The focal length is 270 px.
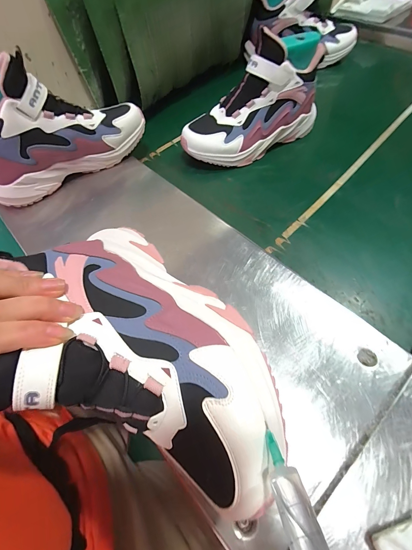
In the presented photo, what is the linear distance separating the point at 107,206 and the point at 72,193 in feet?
0.20

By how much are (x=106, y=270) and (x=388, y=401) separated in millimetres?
281

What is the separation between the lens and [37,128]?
1.229ft

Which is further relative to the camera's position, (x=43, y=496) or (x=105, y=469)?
(x=105, y=469)

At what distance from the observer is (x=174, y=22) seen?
1.581ft

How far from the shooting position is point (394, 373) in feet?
0.86

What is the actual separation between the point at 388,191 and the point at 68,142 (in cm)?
51.5

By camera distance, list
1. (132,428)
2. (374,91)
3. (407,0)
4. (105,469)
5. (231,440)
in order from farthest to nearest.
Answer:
(374,91)
(407,0)
(105,469)
(132,428)
(231,440)

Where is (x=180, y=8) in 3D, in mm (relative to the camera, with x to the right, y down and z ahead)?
(-46, -482, 477)

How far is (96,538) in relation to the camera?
11.14 inches

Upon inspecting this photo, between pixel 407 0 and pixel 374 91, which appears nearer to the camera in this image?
pixel 407 0

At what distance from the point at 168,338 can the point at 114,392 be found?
0.164ft

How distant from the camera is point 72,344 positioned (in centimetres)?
18.1

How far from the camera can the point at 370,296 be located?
34.3 cm

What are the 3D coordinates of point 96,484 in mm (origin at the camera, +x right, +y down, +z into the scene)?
(-131, 252, 323)

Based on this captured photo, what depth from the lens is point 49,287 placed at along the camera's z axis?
7.67 inches

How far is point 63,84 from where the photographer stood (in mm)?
445

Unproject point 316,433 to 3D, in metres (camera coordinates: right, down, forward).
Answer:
(0.099, 0.142, 0.241)

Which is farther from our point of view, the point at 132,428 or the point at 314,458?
the point at 314,458

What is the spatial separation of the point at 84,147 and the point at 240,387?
0.43m

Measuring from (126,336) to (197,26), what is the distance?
2.076ft

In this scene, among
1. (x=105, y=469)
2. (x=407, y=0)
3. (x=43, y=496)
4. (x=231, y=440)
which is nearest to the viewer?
(x=231, y=440)

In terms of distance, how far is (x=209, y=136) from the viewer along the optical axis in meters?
0.46
